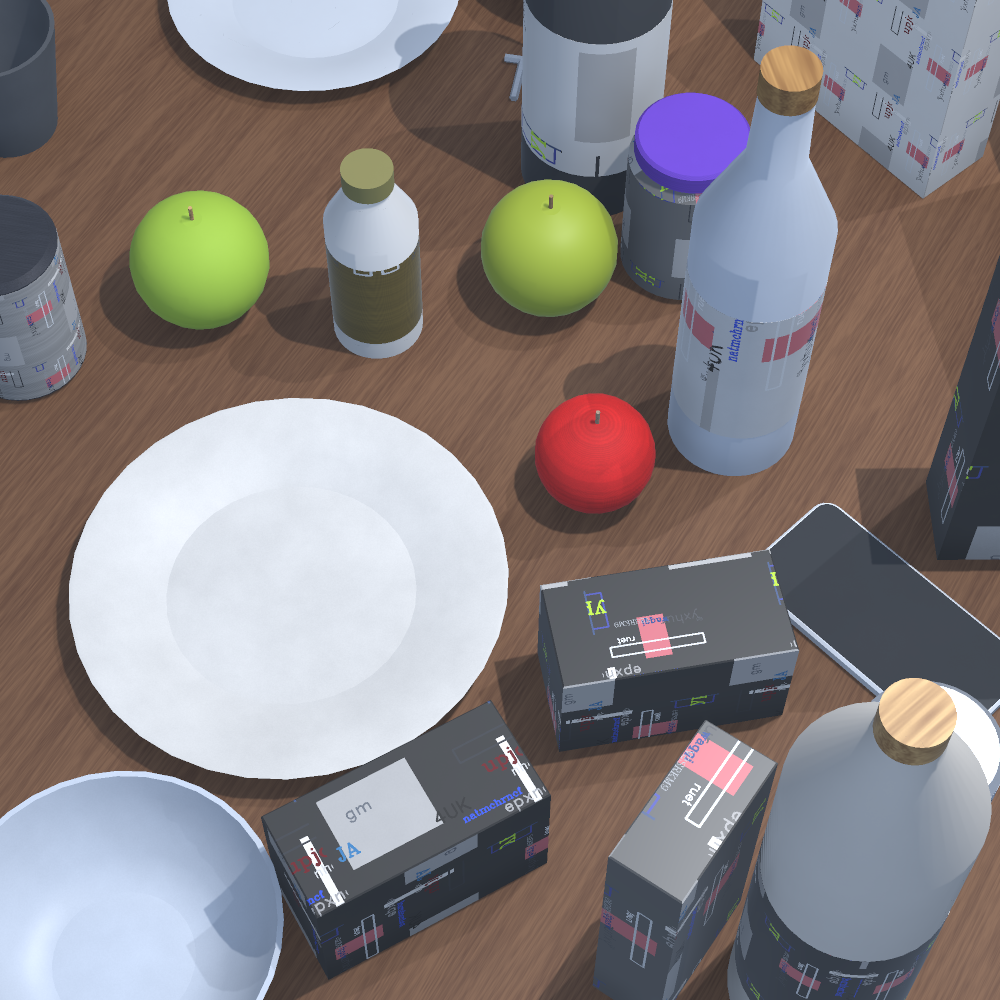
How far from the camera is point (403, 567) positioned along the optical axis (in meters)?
1.197

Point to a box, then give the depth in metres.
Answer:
(681, 867), 0.923 metres

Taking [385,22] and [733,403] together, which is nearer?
[733,403]

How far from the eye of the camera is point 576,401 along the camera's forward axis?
1.192 m

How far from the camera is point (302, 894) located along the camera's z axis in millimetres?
1007

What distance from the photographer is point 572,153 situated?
129.0 cm

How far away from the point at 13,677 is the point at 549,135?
458mm

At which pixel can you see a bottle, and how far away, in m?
(755, 283), 1.081 m

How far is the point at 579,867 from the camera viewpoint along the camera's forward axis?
110.5 centimetres

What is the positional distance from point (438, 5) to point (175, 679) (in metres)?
0.526

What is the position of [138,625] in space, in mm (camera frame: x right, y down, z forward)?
(-202, 70, 1170)

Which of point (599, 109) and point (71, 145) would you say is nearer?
point (599, 109)

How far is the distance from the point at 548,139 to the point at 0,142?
0.356 metres

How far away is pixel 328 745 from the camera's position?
112.6 cm

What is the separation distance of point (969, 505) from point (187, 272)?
469 mm

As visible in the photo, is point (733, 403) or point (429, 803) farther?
point (733, 403)

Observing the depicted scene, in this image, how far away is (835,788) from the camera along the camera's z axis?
84.4 cm

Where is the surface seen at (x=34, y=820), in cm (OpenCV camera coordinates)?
(-23.9, 16.5, 107.6)

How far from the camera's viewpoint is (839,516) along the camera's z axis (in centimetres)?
121.1
